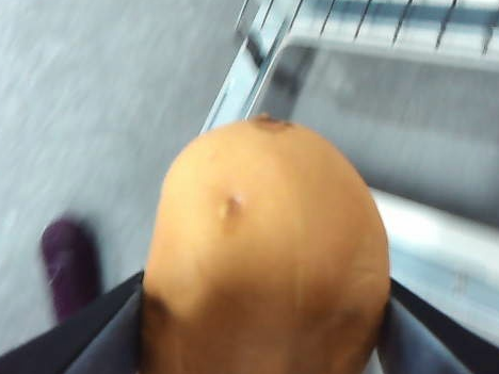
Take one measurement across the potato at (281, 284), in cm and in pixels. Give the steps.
True span ≈ 5.5 cm
Edge pixels: (145, 279), (388, 288)
Apparent span = √((388 - 145)² + (288 - 279)²) = 243 px
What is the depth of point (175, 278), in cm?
9.8
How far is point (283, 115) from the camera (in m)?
0.385
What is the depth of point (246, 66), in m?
0.363
